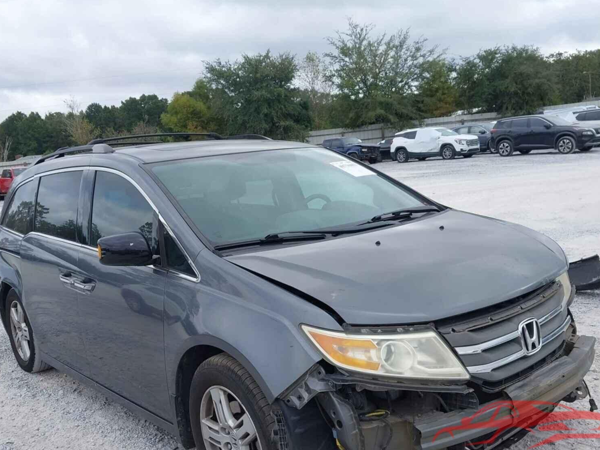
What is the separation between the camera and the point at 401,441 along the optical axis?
7.93 feet

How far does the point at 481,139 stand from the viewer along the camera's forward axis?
103 ft

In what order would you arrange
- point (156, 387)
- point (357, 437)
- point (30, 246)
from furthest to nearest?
point (30, 246) > point (156, 387) > point (357, 437)

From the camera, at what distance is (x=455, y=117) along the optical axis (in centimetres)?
5312

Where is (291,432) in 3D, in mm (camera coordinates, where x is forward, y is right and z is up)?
(2483, -36, -835)

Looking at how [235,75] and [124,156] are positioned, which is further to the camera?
[235,75]

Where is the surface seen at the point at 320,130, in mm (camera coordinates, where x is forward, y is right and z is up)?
(55141, 1772, 8216)

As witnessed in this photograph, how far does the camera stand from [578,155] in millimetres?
24495

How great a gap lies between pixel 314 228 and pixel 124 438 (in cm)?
183

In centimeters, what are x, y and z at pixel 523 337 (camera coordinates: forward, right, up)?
(271, 96, -48)

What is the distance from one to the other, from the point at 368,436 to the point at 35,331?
128 inches

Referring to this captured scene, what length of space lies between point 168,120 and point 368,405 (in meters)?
66.1

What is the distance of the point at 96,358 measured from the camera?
12.6ft

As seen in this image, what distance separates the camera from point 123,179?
3766mm

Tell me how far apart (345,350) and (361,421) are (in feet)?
0.91

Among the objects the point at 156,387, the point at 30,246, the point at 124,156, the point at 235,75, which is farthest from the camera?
the point at 235,75

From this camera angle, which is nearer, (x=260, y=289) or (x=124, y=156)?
(x=260, y=289)

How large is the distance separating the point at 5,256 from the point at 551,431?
4.27 metres

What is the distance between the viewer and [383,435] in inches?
94.6

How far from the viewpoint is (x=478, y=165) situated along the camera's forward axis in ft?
81.8

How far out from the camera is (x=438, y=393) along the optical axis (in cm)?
252

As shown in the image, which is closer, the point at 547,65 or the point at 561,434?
the point at 561,434

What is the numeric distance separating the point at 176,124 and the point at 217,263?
201 feet
